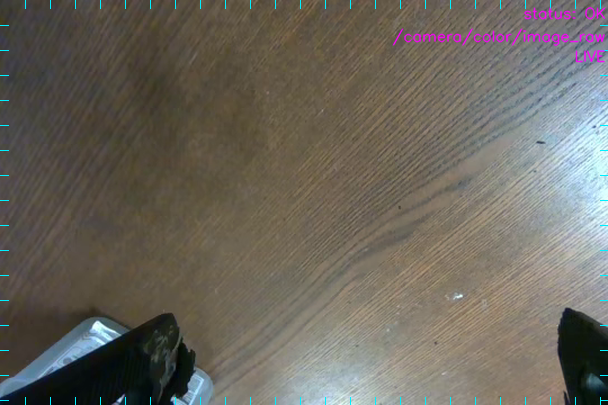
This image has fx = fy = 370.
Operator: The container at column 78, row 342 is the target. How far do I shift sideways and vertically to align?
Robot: 19.4 cm to the left / 12.3 cm down
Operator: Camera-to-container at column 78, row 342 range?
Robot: About 25.2 cm
